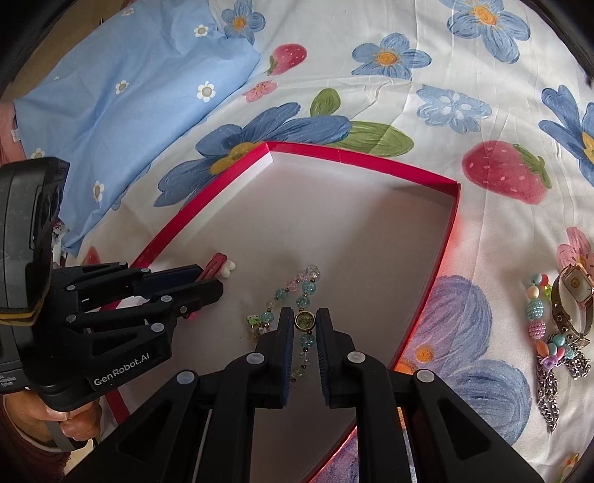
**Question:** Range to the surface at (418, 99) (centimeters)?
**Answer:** 23.5 cm.

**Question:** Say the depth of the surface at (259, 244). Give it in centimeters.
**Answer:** 18.3 cm.

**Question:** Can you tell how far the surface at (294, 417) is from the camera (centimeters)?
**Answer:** 10.2 cm.

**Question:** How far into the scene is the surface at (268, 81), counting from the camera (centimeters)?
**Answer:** 38.6 cm.

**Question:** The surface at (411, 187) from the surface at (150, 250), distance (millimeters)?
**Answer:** 243 mm.

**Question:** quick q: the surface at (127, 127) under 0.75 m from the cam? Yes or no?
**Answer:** Yes.

